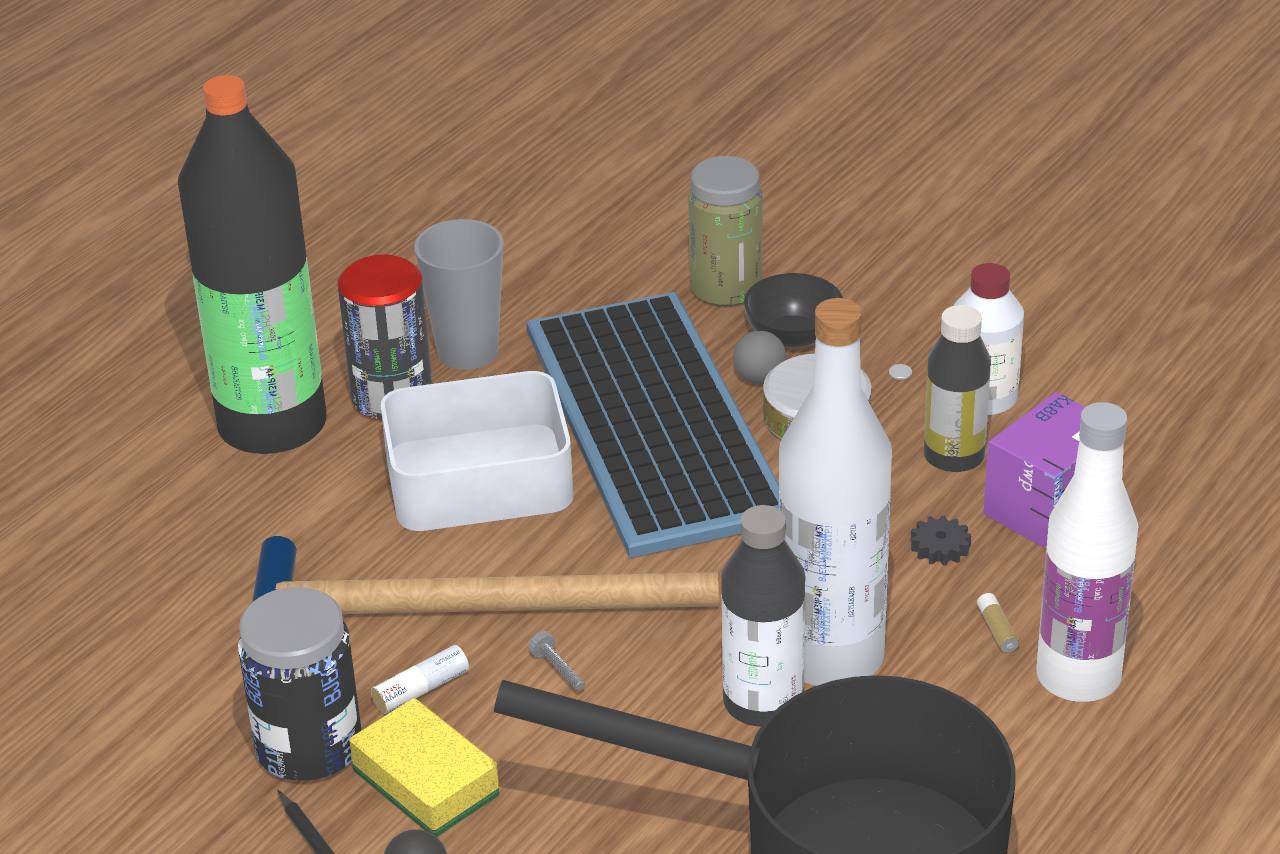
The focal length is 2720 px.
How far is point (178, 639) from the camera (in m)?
1.982
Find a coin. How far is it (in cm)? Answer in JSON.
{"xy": [900, 371], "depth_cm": 220.4}
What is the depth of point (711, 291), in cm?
227.1
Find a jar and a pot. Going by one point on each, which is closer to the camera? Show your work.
Jar: at (725, 230), depth: about 223.0 cm
Pot: at (835, 765), depth: about 183.5 cm
Compare the depths: 183.5 < 223.0
Closer: pot
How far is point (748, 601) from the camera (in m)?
1.824
